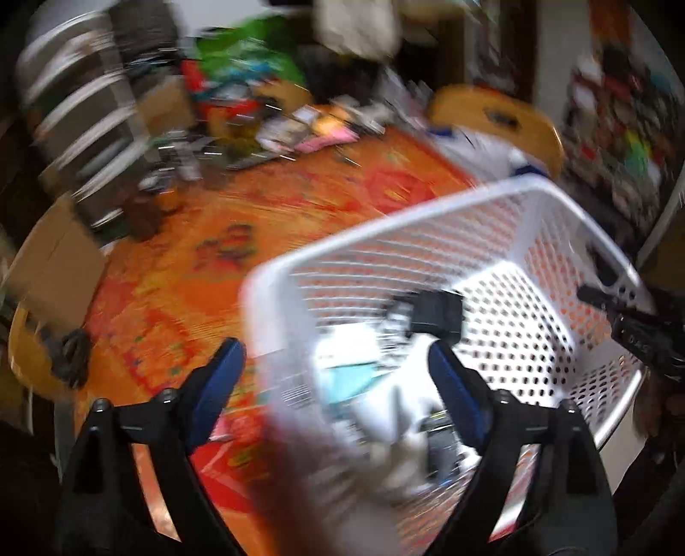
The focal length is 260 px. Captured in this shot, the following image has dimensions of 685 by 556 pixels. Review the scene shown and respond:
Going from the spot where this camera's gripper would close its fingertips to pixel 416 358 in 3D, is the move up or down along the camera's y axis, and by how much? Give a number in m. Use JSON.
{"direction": "down", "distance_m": 0.048}

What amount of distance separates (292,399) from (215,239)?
36.6 cm

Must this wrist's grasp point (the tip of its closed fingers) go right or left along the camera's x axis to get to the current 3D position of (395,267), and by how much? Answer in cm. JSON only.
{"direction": "right", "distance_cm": 5.5}

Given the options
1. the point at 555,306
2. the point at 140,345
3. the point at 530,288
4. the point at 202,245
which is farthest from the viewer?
the point at 202,245

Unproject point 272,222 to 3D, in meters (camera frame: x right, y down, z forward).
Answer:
(-0.104, -0.080, 0.425)

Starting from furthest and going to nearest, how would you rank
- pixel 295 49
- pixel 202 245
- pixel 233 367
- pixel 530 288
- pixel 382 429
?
pixel 295 49, pixel 202 245, pixel 530 288, pixel 382 429, pixel 233 367

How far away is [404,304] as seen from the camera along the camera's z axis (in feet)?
0.851

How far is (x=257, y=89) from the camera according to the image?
84.4 centimetres

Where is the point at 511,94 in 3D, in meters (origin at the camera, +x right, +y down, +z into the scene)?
(1.416, -1.412, 1.393)

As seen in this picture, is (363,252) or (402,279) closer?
(363,252)

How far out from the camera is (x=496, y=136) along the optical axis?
0.569 metres

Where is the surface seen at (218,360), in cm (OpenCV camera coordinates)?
(-4.7, 3.6, 9.4)

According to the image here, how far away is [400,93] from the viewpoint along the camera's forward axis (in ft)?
2.440

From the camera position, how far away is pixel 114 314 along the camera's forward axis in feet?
1.148

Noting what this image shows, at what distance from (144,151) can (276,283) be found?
0.611m

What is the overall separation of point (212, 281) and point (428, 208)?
31.4 centimetres

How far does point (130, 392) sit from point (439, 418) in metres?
0.390

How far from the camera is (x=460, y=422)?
0.075 m

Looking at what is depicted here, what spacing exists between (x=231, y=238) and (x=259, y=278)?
27.4cm

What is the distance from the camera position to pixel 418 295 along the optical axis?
0.831 feet

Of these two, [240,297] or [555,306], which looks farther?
[240,297]

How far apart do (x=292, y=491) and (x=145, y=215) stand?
550 mm

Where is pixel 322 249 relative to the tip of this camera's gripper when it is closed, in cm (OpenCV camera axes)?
(-0.9, -4.9, 6.3)

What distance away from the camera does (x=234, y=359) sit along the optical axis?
0.340 feet

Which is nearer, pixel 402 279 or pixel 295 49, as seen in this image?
pixel 402 279

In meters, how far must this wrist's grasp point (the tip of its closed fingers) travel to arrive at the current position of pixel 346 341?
0.130

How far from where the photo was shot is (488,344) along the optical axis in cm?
23.3
